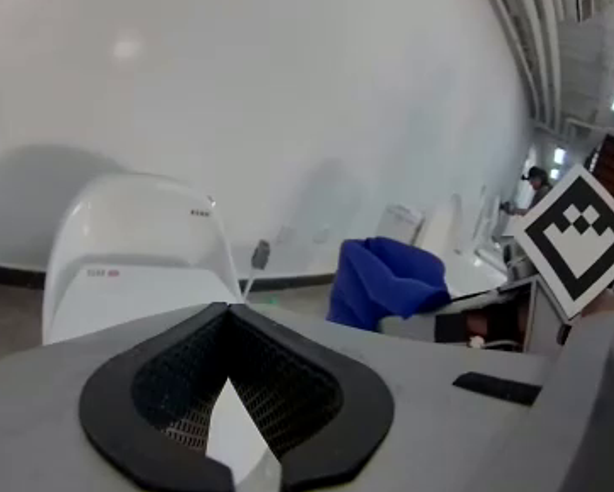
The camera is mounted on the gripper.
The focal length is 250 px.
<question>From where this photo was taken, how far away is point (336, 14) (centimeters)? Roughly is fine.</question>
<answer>78</answer>
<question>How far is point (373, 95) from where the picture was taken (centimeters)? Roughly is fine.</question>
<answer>112</answer>
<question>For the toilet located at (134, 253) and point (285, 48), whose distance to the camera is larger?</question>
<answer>point (285, 48)</answer>
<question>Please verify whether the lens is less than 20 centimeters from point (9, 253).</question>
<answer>No.</answer>
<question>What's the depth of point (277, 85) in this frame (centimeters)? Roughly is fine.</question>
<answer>82</answer>
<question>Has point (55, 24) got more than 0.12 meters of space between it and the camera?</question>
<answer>Yes.</answer>
